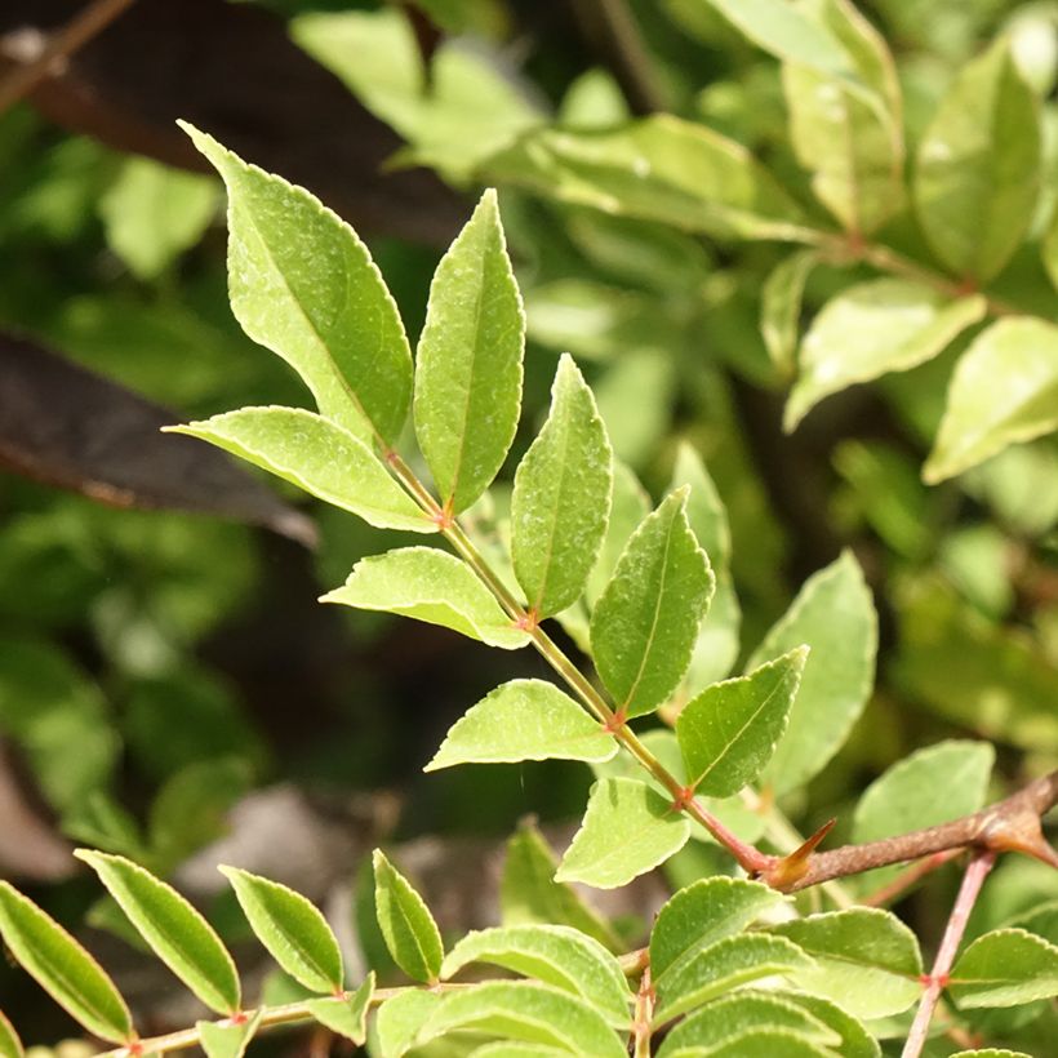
Figure out the length of the small green leaflet @ (469, 360). [meters]
roughly 0.029 metres
Grasp planning: width of the small green leaflet @ (469, 360)? [meters]
roughly 0.009 metres
Depth reading at the small green leaflet @ (469, 360)? [meters]
roughly 0.219 metres
